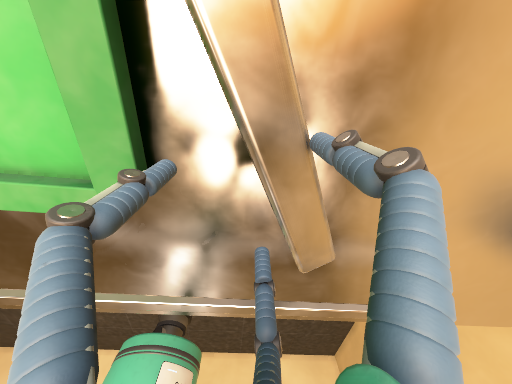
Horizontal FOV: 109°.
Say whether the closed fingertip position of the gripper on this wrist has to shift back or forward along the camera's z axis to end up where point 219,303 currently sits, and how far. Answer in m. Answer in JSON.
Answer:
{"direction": "forward", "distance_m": 0.038}

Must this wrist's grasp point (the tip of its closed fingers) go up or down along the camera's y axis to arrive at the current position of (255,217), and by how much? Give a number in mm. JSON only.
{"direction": "down", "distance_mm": 29}

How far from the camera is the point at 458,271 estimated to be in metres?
0.264

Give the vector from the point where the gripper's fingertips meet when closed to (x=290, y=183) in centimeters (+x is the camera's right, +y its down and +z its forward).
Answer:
(3.6, -0.8, -0.8)

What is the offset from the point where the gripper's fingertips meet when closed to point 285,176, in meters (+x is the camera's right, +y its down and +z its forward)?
(0.031, -0.014, -0.013)

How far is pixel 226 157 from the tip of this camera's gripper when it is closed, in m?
0.044

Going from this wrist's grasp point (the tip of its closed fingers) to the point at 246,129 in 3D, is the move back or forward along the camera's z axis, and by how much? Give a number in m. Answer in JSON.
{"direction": "back", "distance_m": 0.036}

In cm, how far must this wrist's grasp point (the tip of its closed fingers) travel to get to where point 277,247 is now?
10.5

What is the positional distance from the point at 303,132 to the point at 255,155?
0.040 m

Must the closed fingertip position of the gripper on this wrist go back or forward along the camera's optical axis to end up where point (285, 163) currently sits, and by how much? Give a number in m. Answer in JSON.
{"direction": "back", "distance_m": 0.018}

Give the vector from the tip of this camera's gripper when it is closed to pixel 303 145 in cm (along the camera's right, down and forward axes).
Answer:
(4.3, -3.8, -2.2)

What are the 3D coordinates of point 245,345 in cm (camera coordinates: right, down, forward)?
(-12.5, 183.3, 220.3)

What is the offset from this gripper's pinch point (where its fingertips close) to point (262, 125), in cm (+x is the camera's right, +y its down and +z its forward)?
(1.0, -4.8, -3.6)

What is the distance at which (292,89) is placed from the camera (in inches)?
4.90

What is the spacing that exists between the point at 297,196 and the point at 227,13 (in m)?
0.132

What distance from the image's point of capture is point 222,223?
0.218 metres

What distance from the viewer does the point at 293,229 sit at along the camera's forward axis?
0.606 ft

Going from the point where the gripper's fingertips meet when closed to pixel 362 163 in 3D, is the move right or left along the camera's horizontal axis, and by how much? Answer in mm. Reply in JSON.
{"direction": "right", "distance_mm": 52}

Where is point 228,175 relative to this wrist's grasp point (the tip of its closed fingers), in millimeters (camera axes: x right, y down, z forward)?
(-22, -18, 23)
